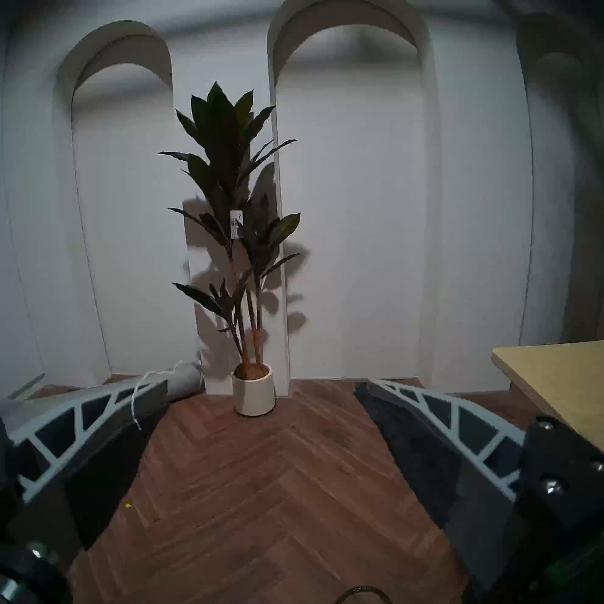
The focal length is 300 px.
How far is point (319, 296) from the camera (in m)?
1.732
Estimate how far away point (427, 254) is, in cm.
154.6
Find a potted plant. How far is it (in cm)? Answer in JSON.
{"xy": [224, 128], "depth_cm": 110.8}
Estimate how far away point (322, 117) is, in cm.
148.5
